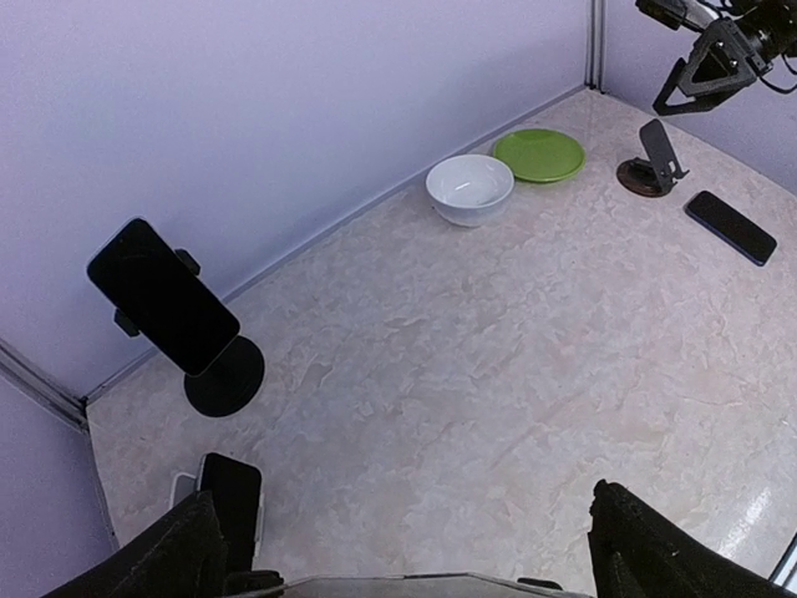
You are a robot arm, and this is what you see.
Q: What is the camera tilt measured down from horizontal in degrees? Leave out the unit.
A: 50
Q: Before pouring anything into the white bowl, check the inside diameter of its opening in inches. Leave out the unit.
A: 4.3
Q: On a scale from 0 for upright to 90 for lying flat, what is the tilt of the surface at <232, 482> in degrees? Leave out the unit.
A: 22
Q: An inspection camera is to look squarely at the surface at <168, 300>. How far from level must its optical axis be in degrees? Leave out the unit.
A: 21
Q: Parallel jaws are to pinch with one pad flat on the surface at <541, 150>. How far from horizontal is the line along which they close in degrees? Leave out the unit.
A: 85
